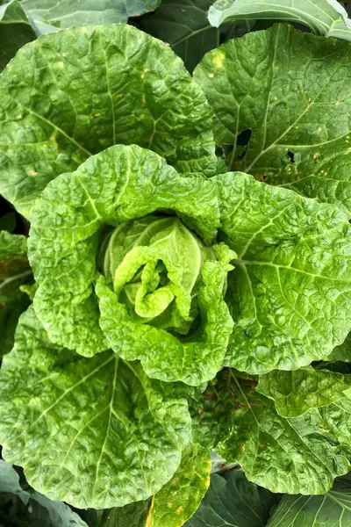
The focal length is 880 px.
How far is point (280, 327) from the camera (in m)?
0.94
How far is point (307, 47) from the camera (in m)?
0.98
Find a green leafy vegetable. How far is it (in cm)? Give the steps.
Position in the image: (131, 248)
Opposite edges: (78, 170), (201, 381)
Size in the image = √((201 − 78)² + (381 − 170)²) = 244 px
Real size ≈ 25.0 cm
Distance = focal length × real size / size in the image = 880 × 25.0 / 244 = 90.2 cm
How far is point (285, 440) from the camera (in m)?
1.03
